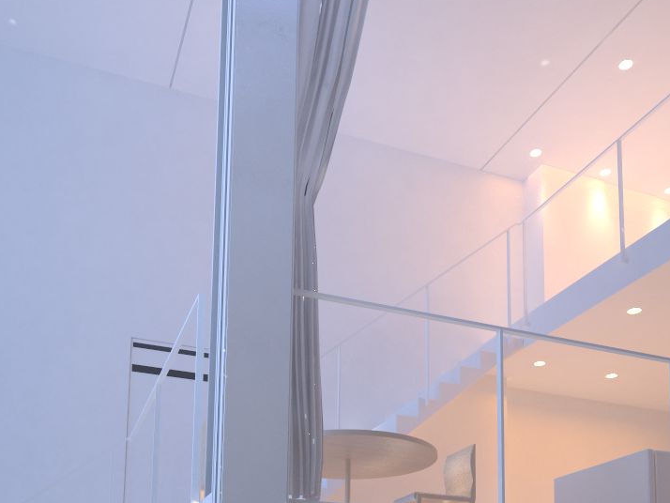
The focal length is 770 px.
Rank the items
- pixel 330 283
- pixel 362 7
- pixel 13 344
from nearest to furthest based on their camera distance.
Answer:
pixel 362 7, pixel 13 344, pixel 330 283

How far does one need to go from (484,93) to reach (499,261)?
0.84 m

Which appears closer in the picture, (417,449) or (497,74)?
(417,449)

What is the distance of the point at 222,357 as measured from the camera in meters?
1.69

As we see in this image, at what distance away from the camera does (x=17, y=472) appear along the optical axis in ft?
10.3

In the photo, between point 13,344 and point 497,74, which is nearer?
point 13,344

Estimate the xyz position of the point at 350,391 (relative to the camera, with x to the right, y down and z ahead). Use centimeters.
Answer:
(8, 66, 391)

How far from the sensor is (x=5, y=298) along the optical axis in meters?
3.48

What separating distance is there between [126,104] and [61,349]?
125 cm

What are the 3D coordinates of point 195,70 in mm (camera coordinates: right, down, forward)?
(-655, -775, 4172)

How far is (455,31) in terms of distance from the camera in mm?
3975

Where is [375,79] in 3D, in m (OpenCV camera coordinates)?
(0.19, -0.74, 4.22)

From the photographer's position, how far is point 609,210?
4.84m

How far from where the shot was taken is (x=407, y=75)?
4197 mm

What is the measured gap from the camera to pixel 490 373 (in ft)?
13.9

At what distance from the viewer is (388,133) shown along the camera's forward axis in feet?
14.9

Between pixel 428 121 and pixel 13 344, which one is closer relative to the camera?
pixel 13 344

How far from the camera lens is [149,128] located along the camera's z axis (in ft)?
13.6

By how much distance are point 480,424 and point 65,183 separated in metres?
2.33

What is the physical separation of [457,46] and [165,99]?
1376 millimetres

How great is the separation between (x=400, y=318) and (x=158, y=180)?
135 centimetres

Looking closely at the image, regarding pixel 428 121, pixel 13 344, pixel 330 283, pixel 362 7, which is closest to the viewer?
pixel 362 7

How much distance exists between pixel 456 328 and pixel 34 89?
230cm
